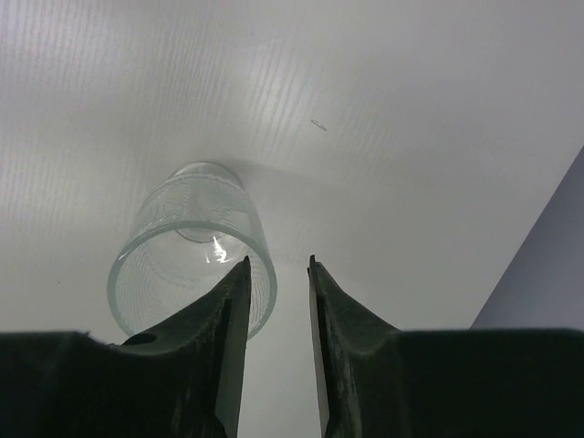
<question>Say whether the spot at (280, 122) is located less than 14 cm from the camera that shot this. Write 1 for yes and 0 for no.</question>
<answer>0</answer>
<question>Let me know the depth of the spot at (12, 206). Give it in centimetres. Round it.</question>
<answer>Maybe 22 cm.</answer>
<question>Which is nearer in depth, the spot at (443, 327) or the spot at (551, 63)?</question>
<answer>Pretty sure it's the spot at (551, 63).</answer>
